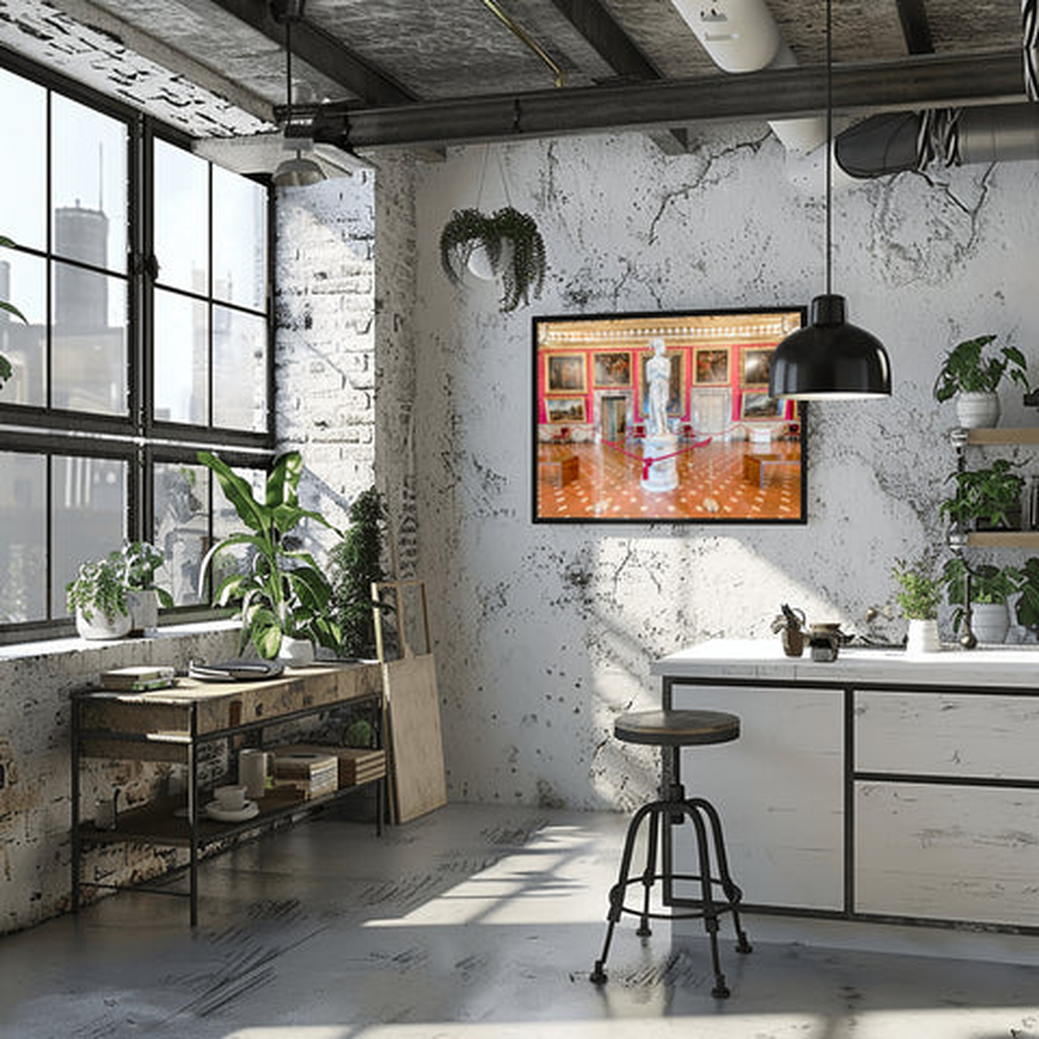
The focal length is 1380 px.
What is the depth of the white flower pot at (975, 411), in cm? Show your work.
Endpoints: (955, 411), (1000, 411)
Actual size ≈ 20.5 cm
Size in pixels = 1000 - 955 = 45 px
Depth = focal length × actual size / size in pixels = 1380 × 20.5 / 45 = 628.7 cm
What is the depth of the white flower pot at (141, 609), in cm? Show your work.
Endpoints: (143, 589), (143, 635)
Actual size ≈ 19.1 cm
Size in pixels = 635 - 589 = 46 px
Depth = focal length × actual size / size in pixels = 1380 × 19.1 / 46 = 573.0 cm
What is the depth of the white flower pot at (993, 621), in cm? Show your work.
Endpoints: (990, 603), (990, 645)
Actual size ≈ 18.9 cm
Size in pixels = 645 - 603 = 42 px
Depth = focal length × actual size / size in pixels = 1380 × 18.9 / 42 = 621.0 cm
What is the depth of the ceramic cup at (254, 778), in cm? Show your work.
Endpoints: (252, 748), (254, 801)
Actual size ≈ 22.3 cm
Size in pixels = √((254 - 252)² + (801 - 748)²) = 53 px
Depth = focal length × actual size / size in pixels = 1380 × 22.3 / 53 = 580.6 cm
